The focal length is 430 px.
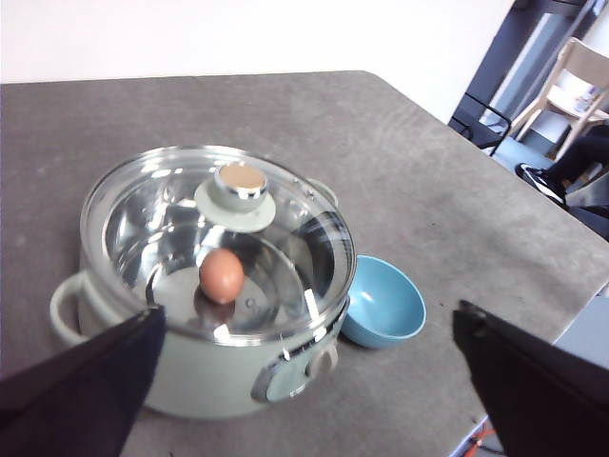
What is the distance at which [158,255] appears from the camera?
44.9cm

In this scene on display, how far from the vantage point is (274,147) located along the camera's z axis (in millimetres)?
764

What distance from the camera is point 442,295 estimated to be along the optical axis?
0.612 meters

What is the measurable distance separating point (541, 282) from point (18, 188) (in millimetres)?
762

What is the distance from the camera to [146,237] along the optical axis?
16.94 inches

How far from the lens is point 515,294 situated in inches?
26.00

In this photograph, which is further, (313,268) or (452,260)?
(452,260)

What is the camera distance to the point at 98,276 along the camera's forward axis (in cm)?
31.6

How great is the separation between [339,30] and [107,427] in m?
1.073

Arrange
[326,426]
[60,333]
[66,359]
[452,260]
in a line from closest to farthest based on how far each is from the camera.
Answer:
[66,359]
[60,333]
[326,426]
[452,260]

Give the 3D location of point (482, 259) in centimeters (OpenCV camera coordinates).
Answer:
(27.7, 4.9, 70.2)

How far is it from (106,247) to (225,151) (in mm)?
168

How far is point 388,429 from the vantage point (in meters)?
0.439

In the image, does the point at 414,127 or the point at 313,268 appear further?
the point at 414,127

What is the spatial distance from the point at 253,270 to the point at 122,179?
0.565 ft

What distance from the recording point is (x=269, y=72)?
3.250ft

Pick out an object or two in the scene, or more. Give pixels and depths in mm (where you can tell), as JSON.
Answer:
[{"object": "brown egg", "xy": [221, 274], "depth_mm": 411}, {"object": "chair", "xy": [571, 90]}, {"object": "steamer", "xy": [205, 287], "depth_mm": 414}]

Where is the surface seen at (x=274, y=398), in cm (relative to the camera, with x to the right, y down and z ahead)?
(-3.1, 14.1, 36.2)
